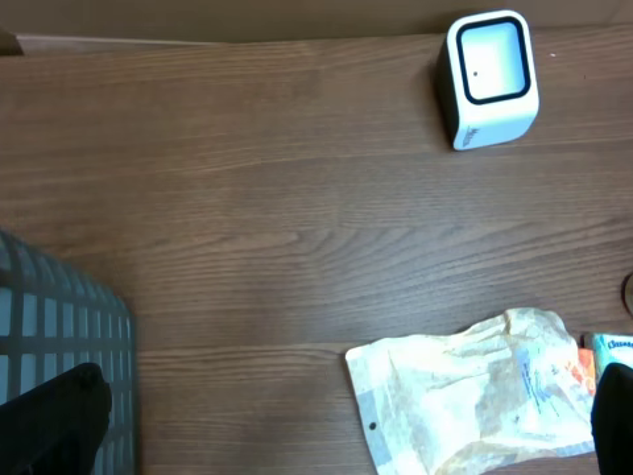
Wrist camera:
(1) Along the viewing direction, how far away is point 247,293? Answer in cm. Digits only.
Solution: 47.4
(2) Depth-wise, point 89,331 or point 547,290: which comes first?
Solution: point 89,331
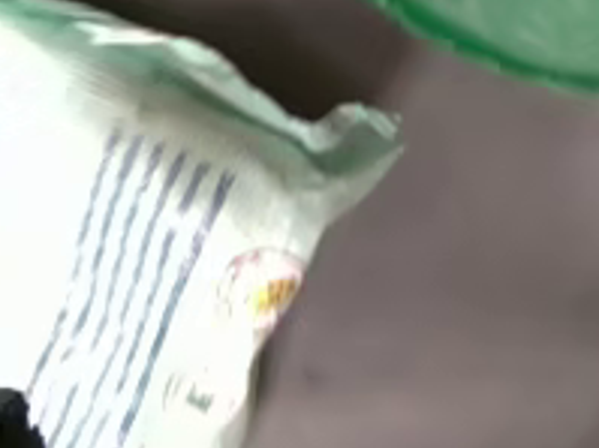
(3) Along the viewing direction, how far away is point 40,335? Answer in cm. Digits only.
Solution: 15.6
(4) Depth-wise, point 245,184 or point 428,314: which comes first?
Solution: point 245,184
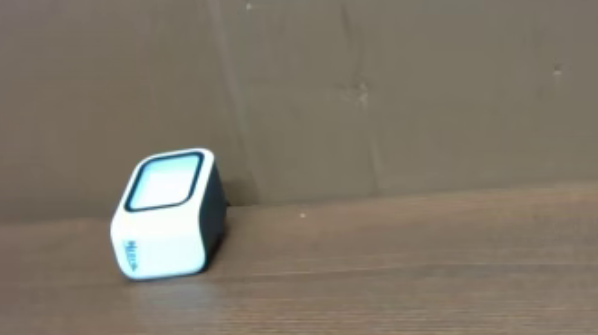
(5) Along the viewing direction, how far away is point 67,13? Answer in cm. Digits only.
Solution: 70.8
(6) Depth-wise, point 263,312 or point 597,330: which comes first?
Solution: point 597,330
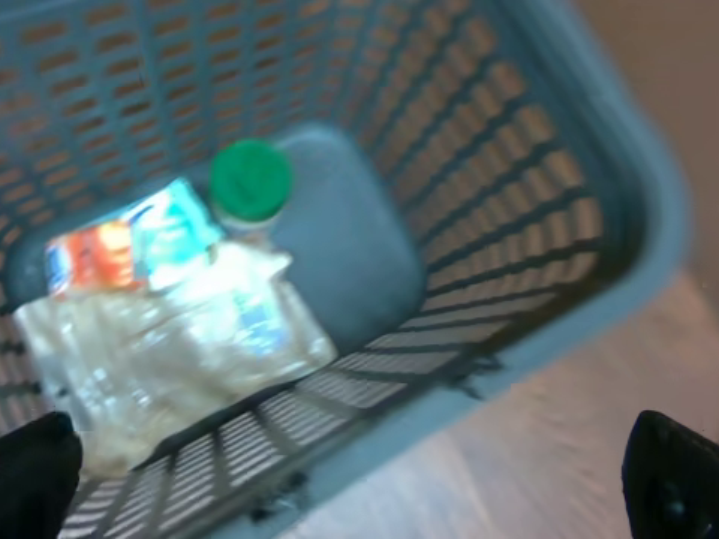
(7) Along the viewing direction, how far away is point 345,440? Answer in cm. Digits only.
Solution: 21.4
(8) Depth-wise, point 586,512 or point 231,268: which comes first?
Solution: point 231,268
